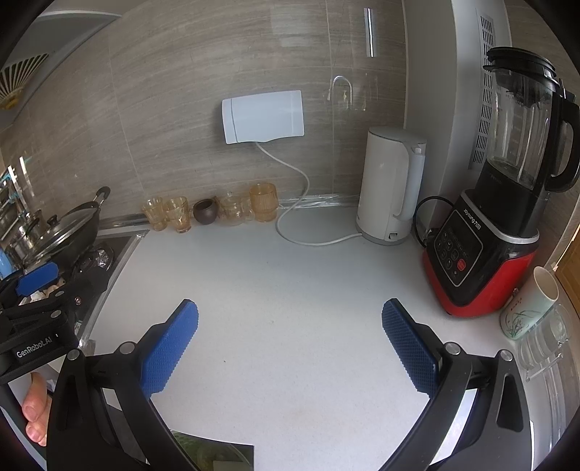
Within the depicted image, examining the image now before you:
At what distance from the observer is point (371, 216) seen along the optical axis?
48.4cm

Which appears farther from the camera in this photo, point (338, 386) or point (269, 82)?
point (269, 82)

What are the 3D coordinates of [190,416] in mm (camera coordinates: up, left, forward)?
(-272, 150, 235)

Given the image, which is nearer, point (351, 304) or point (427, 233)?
point (351, 304)

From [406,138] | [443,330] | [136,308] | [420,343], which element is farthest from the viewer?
[136,308]

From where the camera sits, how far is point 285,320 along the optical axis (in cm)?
37.4

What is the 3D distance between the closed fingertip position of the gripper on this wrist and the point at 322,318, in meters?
0.268

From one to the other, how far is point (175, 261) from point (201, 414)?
14.75 inches

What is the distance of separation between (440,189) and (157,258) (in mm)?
710

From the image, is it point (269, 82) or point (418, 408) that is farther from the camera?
point (269, 82)

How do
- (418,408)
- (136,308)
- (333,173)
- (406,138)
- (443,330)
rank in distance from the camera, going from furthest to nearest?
(333,173)
(136,308)
(406,138)
(443,330)
(418,408)

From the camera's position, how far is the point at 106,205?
0.626 metres

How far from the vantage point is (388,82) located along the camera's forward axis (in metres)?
0.421

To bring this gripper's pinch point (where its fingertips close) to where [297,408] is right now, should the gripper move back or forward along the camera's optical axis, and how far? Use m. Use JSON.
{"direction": "forward", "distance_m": 0.123}

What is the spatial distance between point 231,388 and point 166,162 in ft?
1.928

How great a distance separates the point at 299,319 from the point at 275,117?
1.383 feet

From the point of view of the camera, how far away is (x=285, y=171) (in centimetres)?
58.7

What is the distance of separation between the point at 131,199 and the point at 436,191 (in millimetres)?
891

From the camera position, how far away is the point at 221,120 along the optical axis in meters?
0.488

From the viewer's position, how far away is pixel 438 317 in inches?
13.13

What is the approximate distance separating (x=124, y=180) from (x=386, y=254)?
799 mm

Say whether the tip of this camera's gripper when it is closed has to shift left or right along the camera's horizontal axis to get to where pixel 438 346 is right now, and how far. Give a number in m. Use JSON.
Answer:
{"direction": "right", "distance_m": 0.056}

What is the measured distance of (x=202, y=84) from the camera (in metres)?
0.424

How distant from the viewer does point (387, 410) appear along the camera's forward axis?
22.9 centimetres

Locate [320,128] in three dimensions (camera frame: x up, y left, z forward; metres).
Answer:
(0.276, -0.080, 0.510)

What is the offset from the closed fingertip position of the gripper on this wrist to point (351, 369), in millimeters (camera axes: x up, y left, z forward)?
(-164, -94, 163)

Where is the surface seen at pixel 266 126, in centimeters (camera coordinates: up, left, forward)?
(25.3, 5.0, 45.8)
